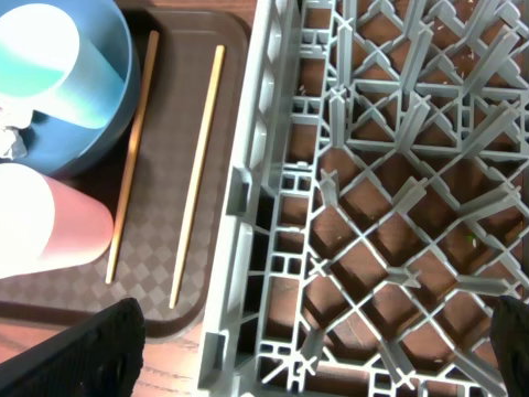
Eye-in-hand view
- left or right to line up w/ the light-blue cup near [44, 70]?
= left
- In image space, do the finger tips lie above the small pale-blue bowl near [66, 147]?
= no
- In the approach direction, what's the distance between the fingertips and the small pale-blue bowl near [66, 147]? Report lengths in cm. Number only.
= 24.7
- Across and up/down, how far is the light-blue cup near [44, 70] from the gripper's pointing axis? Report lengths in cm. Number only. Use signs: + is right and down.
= (-22.0, -4.5)
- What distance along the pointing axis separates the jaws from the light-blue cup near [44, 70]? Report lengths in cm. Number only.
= 23.4
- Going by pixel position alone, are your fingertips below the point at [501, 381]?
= no
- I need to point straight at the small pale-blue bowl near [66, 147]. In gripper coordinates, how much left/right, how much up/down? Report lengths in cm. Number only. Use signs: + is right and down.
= (-22.9, 2.4)
